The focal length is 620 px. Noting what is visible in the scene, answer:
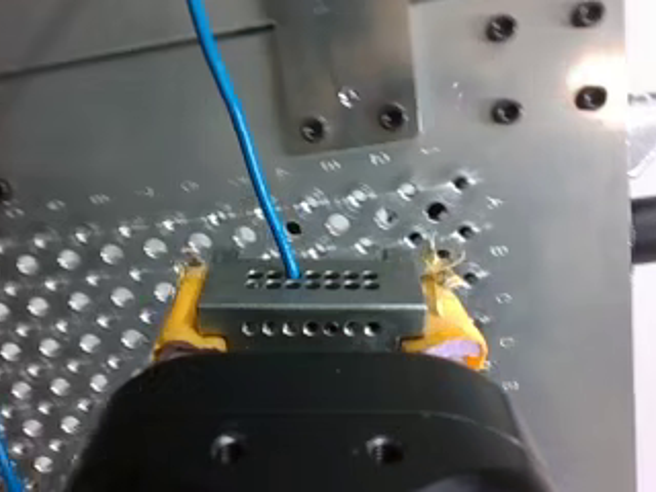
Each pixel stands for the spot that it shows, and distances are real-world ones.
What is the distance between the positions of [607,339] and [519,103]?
0.11 m

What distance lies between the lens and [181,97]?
254 mm

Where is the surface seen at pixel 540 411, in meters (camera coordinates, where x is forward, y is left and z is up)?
(0.289, -0.099, -0.077)

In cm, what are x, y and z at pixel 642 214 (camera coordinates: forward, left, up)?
(28.2, -14.1, 1.4)

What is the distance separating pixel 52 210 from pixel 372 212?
140 mm

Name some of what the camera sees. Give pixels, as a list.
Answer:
- connector [306, 302]

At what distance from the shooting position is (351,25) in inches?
9.83

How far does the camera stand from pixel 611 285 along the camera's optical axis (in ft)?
0.89

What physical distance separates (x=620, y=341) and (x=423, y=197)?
0.362 ft

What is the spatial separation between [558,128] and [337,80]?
3.69 inches

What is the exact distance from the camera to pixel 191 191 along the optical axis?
263 mm

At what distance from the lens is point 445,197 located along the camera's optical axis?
0.859ft

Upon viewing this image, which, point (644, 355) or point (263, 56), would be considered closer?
point (263, 56)

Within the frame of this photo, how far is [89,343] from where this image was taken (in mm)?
284

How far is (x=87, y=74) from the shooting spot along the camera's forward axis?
256 mm

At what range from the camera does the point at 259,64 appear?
252mm
